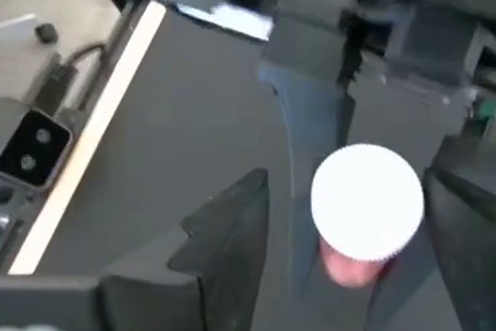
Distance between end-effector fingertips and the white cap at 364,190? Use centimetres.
0.6 centimetres.

